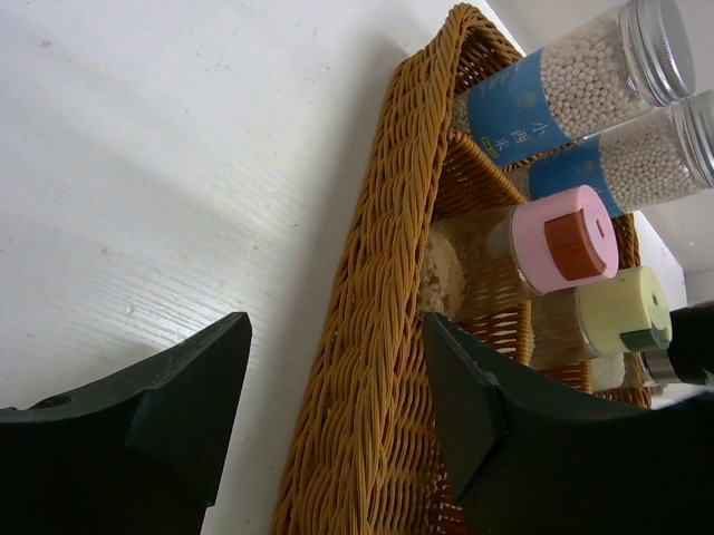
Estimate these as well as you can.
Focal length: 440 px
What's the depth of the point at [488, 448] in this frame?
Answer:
7.8 cm, roughly.
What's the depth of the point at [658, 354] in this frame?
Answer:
29.4 cm, roughly.
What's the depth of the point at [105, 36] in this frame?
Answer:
18.9 cm, roughly.
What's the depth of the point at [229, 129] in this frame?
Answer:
22.1 cm, roughly.
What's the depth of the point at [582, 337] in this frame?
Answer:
24.7 cm, roughly.
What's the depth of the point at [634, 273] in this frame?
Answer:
23.6 cm, roughly.
